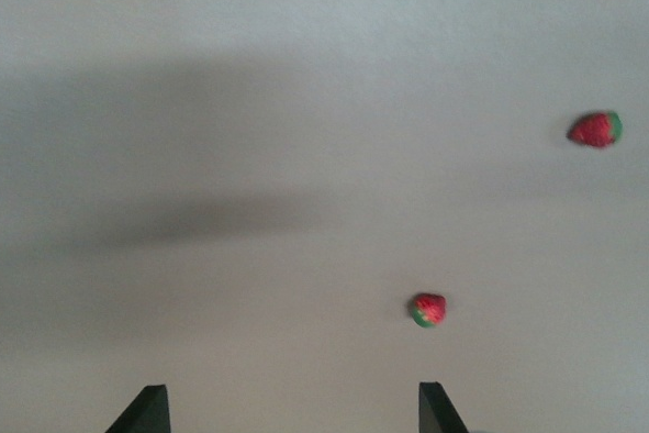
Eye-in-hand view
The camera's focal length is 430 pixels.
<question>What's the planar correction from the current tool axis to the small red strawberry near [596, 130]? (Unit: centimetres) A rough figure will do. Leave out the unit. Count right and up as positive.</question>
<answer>25, 13</answer>
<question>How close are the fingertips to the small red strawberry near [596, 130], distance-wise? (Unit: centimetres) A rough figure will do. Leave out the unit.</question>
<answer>35</answer>
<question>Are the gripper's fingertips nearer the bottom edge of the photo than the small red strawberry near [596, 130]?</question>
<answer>yes</answer>
